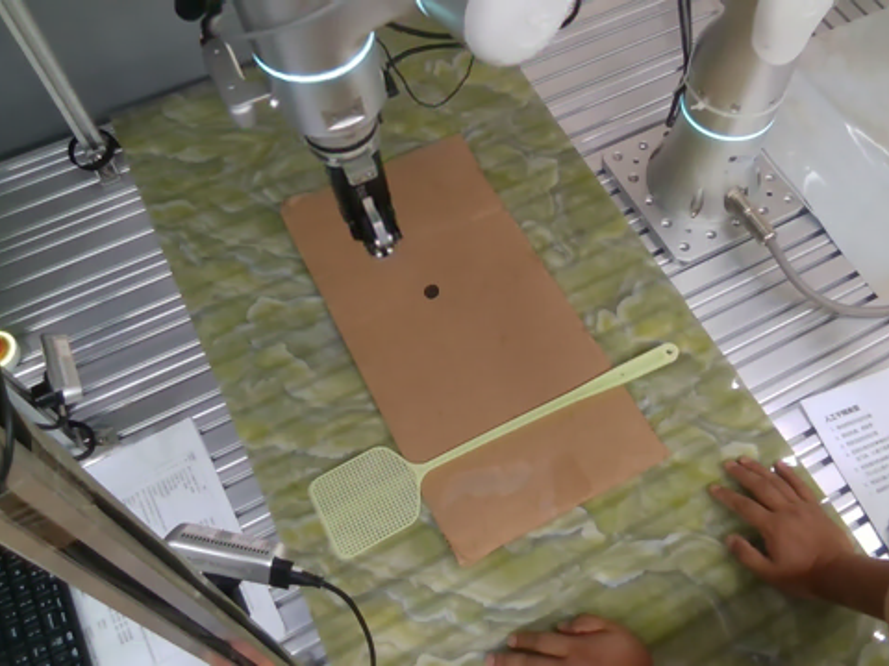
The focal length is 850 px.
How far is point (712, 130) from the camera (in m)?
1.08
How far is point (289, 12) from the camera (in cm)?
62.0
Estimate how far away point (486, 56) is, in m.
0.64
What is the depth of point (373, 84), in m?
0.73
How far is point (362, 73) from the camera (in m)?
0.70
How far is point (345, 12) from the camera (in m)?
0.64
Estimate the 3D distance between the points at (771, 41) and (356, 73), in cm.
48.6
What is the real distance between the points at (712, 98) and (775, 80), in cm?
7.7
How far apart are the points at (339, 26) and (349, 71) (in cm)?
4.8
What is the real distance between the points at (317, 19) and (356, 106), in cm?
10.2
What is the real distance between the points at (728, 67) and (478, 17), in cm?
48.0
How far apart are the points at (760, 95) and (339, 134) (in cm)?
53.6
